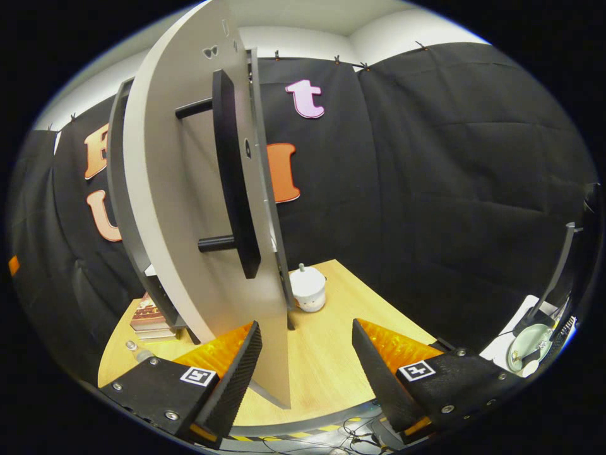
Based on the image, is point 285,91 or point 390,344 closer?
point 390,344

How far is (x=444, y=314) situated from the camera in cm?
70.3

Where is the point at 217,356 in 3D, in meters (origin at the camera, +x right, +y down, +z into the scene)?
(-0.048, 0.081, 0.082)

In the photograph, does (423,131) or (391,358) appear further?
(423,131)

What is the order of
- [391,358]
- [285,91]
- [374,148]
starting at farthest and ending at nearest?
[374,148], [285,91], [391,358]

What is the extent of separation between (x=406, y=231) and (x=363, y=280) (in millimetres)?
402

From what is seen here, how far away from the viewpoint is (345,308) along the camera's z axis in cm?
64.5

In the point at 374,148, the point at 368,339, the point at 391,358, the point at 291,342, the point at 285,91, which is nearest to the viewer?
the point at 391,358

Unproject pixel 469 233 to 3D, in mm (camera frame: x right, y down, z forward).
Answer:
(635, 21, 571)

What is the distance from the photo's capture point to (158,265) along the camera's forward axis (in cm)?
9.1

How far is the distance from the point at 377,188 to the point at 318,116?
47.8 cm

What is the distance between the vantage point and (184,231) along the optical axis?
110 mm

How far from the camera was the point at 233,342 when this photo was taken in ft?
0.34

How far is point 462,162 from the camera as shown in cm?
52.3

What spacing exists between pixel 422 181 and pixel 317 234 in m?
0.54

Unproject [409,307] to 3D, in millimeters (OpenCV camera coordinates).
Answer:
(591, 494, 911)

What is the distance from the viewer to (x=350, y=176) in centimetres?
86.5

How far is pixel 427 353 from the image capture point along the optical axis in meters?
0.07

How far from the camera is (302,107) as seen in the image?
715mm

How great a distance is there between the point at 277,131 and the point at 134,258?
2.282 ft

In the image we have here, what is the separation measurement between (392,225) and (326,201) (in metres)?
0.38

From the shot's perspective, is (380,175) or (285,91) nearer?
(285,91)

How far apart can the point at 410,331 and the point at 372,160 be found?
838mm
